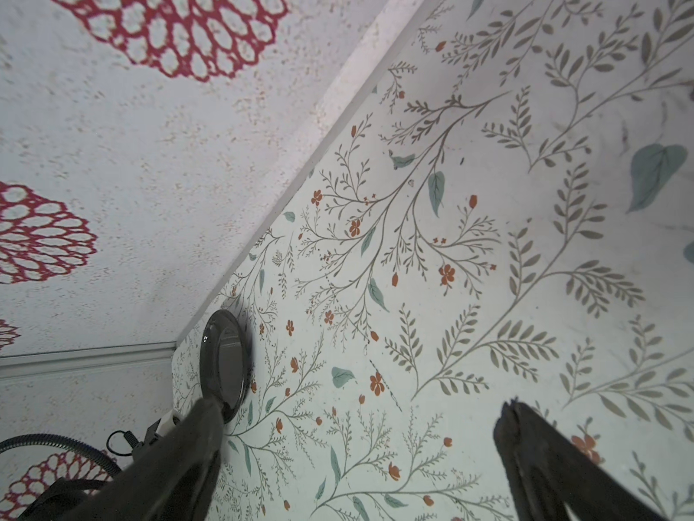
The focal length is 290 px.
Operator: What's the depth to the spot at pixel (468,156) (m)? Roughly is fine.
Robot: About 0.20 m from the camera.
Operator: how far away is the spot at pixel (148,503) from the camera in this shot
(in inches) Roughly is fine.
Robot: Looks like 3 in.
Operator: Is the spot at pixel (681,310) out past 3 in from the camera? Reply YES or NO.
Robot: YES
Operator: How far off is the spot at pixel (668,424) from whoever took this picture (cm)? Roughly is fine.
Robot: I'd estimate 12 cm.
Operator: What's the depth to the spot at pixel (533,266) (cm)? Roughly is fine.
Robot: 17 cm, roughly.
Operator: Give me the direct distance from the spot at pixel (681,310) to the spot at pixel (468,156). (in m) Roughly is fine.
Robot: It comes to 0.14 m.
